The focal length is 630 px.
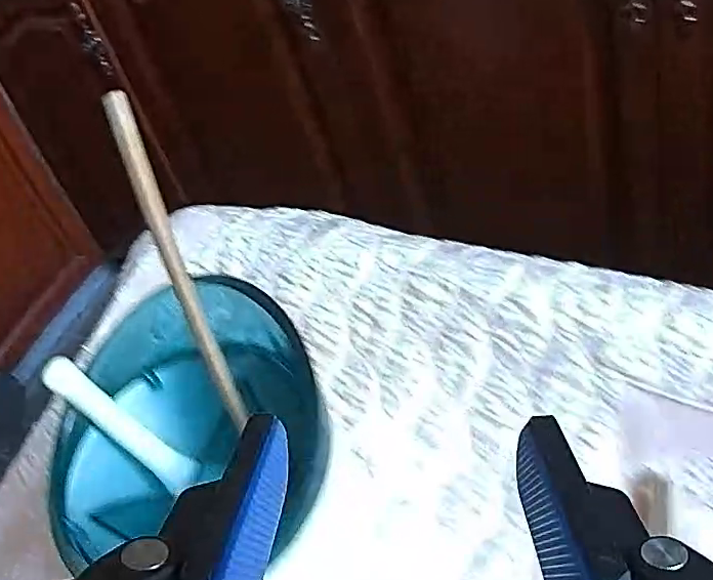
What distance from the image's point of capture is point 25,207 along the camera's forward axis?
3.961 feet

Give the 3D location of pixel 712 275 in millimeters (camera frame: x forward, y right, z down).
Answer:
(746, 472, -18)

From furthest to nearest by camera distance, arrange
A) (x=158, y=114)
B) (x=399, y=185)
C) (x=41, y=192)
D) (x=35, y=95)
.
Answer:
(x=41, y=192), (x=35, y=95), (x=158, y=114), (x=399, y=185)

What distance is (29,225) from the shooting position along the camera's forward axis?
122.9cm

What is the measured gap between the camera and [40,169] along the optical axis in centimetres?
122.3

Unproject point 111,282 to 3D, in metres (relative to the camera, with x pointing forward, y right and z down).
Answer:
(1.453, -0.595, -0.016)

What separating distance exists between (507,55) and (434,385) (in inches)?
19.02

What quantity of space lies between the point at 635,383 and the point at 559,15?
0.480 m

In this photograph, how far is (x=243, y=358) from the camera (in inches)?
9.90

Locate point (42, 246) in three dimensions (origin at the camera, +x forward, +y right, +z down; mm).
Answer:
(1270, -693, -92)

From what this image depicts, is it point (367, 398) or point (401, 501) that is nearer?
point (401, 501)

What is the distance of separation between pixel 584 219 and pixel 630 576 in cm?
77.2

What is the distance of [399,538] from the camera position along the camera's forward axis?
0.287 metres

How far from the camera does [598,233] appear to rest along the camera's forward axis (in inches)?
31.18

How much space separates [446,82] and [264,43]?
250 mm

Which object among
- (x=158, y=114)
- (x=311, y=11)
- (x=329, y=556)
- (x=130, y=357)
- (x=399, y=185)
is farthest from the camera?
(x=158, y=114)

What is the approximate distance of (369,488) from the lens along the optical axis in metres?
0.311

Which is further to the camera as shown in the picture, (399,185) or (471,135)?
(399,185)

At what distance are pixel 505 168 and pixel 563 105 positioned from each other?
0.421 feet

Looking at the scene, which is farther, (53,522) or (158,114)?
(158,114)

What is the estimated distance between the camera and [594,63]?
0.624 metres

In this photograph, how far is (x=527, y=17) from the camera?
62.0cm

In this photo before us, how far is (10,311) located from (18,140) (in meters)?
0.360
